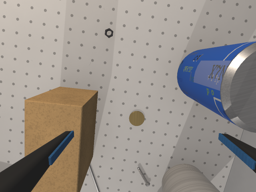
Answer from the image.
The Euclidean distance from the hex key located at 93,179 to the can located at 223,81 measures 22.6 cm.
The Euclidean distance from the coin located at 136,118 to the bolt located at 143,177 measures 8.9 cm.
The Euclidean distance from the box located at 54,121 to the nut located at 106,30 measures 12.8 cm.
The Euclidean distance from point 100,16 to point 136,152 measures 19.1 cm.
